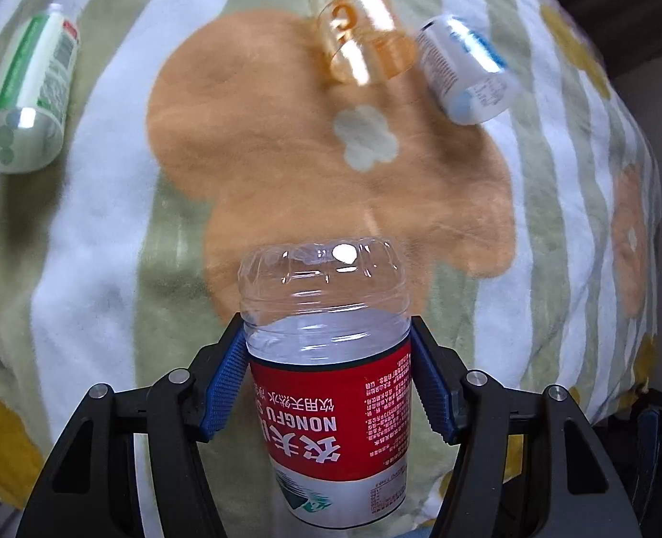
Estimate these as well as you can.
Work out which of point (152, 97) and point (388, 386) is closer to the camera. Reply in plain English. Point (388, 386), it seems.
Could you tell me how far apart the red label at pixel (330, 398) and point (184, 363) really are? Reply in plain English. 0.09 metres or so.
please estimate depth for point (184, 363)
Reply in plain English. 0.13 metres.
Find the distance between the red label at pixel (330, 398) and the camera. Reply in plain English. It's about 0.08 metres away.
